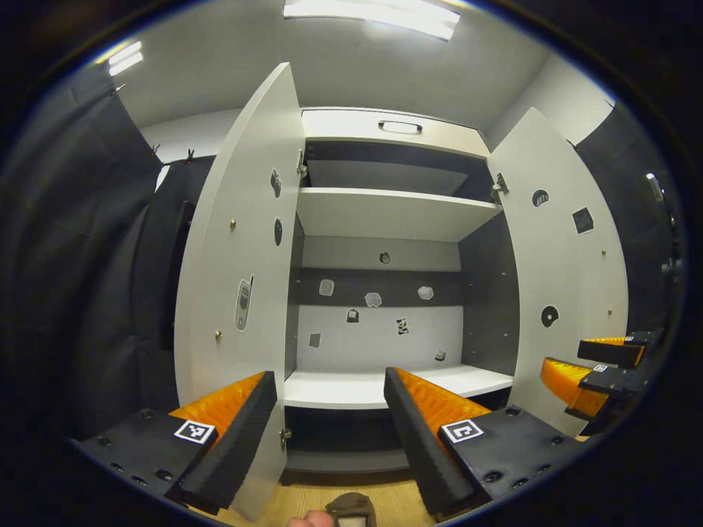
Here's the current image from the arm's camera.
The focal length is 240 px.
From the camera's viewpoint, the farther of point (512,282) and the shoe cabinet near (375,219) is the shoe cabinet near (375,219).
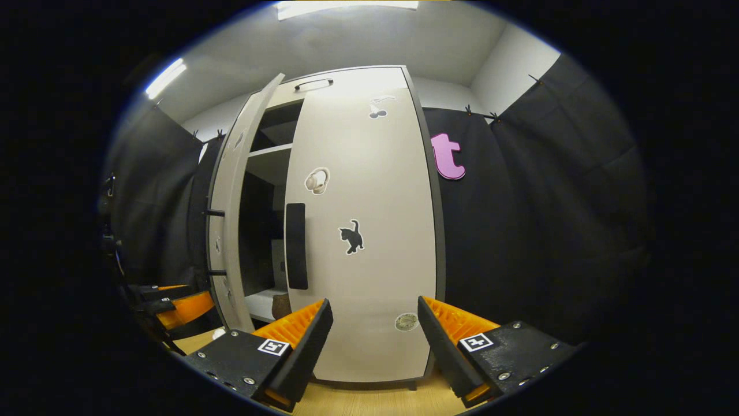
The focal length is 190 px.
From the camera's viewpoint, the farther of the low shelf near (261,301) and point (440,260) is the low shelf near (261,301).
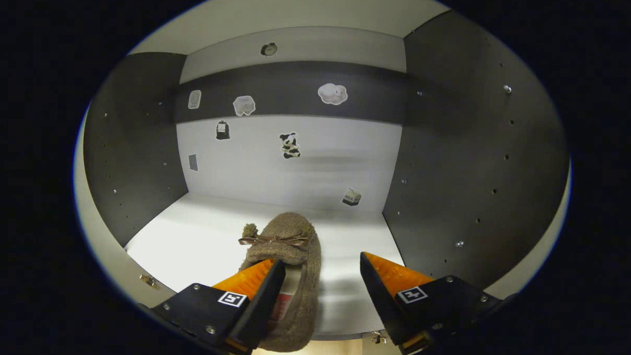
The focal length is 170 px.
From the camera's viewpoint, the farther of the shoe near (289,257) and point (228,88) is point (228,88).
